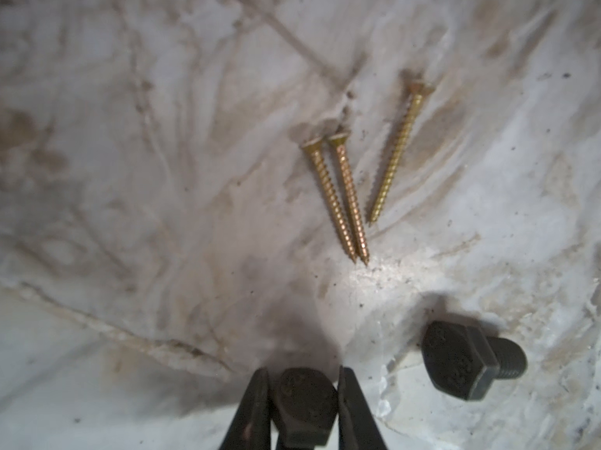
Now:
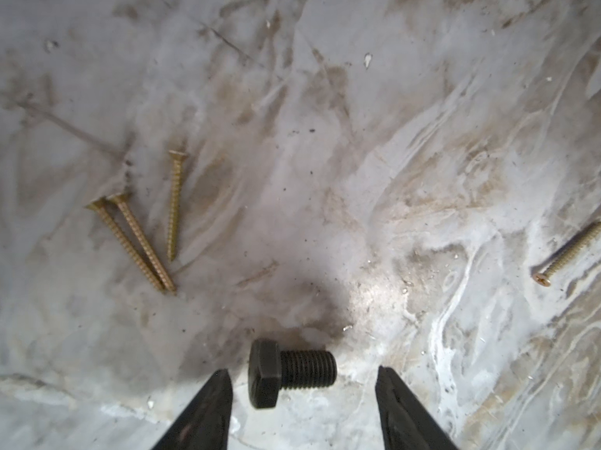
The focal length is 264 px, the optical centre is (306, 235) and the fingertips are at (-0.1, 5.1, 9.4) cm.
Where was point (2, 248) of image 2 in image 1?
[182, 191]
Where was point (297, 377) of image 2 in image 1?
[503, 369]
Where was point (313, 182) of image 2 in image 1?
[546, 142]
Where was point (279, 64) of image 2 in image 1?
out of view
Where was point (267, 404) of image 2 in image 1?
[474, 396]
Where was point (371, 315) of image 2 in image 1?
[554, 304]
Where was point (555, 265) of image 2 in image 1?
out of view
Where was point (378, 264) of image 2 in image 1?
[580, 248]
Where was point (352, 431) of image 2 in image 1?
[495, 422]
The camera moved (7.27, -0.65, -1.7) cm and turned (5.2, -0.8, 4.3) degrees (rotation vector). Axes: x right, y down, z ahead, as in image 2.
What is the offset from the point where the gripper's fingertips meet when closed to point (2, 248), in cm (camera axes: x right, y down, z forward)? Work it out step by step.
In image 1: (182, 191)
Lens distortion: small
Without the rotation = (182, 191) rotated by (-5.2, 0.8, -4.3) degrees = (186, 225)
Shift in x = 186 - 2 = 184 px
Pixels from centre = 186 - 306 = -120 px
Depth = (focal length * move right - pixels from centre * move ahead) / shift = (264 * 7.27 - (-120) * (-1.7)) / 184 = (1919.28 - 204) / 184 = 1715.28 / 184 = 9.3 cm
Right of the camera = (x - centre x) * depth / focal length = (2 - 306) * 9.3 / 264 = -10.7 cm
Down from the camera = (y - centre y) * depth / focal length = (248 - 235) * 9.3 / 264 = 0.5 cm
From the fingertips = (right, down, depth) - fingertips = (-10.7, 0.5, 9.3) - (-0.1, 5.1, 9.4) = (-10.6, -4.6, -0.1) cm
Between the fingers? no
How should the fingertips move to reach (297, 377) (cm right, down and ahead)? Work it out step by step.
In image 1: (503, 369)
Lens distortion: small
Without the rotation = (503, 369) rotated by (-5.2, 0.8, -4.3) degrees = (530, 386)
Shift in x = 530 - 297 = 233 px
Pixels from centre = 530 - 306 = 224 px
Depth = (focal length * move right - pixels from centre * move ahead) / shift = (264 * 7.27 - 224 * (-1.7)) / 233 = (1919.28 - (-380.8)) / 233 = 2300.08 / 233 = 9.9 cm
Right of the camera: about -0.3 cm
Down from the camera: about 5.0 cm
From the fingertips = (right, down, depth) - fingertips = (-0.3, 5.0, 9.9) - (-0.1, 5.1, 9.4) = (-0.2, -0.1, 0.5) cm
Between the fingers? yes
